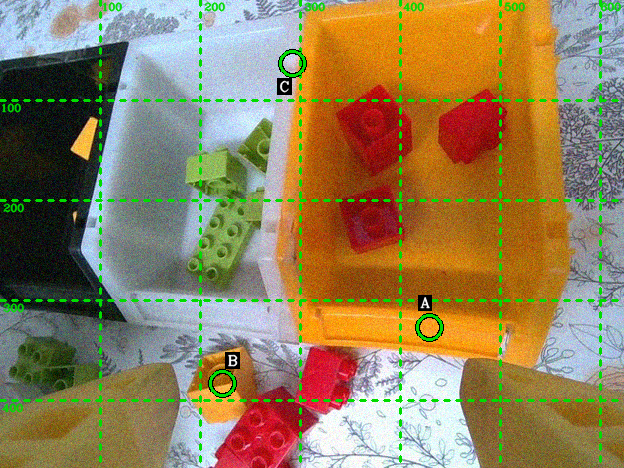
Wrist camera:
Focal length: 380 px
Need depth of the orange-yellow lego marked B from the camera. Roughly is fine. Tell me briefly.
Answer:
Somewhere near 9 in.
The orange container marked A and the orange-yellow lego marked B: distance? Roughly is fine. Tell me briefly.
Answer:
Close to 5 in.
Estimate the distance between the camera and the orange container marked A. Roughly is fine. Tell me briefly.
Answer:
Around 7 in.
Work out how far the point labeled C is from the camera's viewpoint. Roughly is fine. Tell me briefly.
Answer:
Estimated at 8 in.
